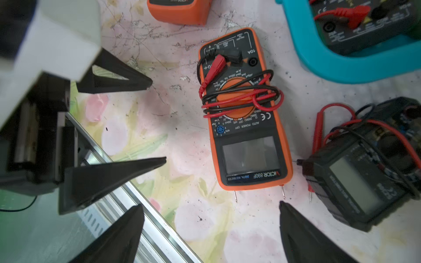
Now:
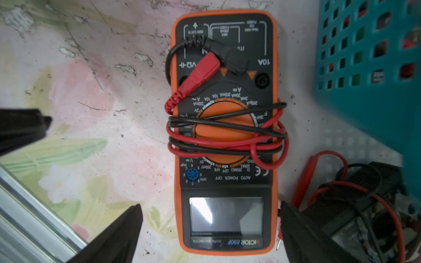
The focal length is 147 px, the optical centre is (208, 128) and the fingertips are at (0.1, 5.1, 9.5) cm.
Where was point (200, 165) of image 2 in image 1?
[224, 121]
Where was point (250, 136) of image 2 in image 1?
[251, 92]
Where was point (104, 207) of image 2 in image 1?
[168, 182]
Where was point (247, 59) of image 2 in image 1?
[240, 52]
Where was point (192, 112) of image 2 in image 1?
[214, 91]
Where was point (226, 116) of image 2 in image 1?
[234, 86]
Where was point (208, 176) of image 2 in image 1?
[230, 128]
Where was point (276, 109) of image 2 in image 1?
[265, 73]
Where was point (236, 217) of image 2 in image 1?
[256, 155]
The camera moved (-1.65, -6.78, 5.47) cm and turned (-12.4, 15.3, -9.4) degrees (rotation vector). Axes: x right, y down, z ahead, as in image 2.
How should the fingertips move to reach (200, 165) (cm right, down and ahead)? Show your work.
Same point in image 1: (224, 121)
Lens distortion: small
Corrected for the turn = (224, 121) rotated by (12.4, -15.3, 9.4) degrees = (188, 88)
Parallax in y = 88 − 165 = -77 px
Pixels from centre = 88 − 128 = -40 px
Depth = (focal length × move down − pixels from centre × move ahead) ÷ parallax = (147 × (-6.78) − (-40) × 5.47) ÷ (-77) = (-996.66 − (-218.8)) ÷ (-77) = -777.86 ÷ (-77) = 10.1 cm
Right of the camera ≈ -0.6 cm
Down from the camera ≈ 2.3 cm
Offset = (right, down, depth) − fingertips = (-0.6, 2.3, 10.1) − (0.1, 5.1, 9.5) = (-0.7, -2.8, 0.6) cm
If I closed now, would that point be between the fingertips? no
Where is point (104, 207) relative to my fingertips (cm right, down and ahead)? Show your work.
Same point in image 1: (168, 182)
Lens distortion: small
Corrected for the turn = (168, 182) rotated by (12.4, -15.3, 9.4) degrees = (118, 141)
Parallax in y = 141 − 207 = -66 px
Pixels from centre = 141 − 128 = 13 px
Depth = (focal length × move down − pixels from centre × move ahead) ÷ parallax = (147 × (-6.78) − 13 × 5.47) ÷ (-66) = (-996.66 − 71.11) ÷ (-66) = -1067.77 ÷ (-66) = 16.2 cm
Right of the camera ≈ -11.5 cm
Down from the camera ≈ 8.1 cm
Offset = (right, down, depth) − fingertips = (-11.5, 8.1, 16.2) − (0.1, 5.1, 9.5) = (-11.6, 3.0, 6.7) cm
If I closed now, would that point be between the fingertips? no
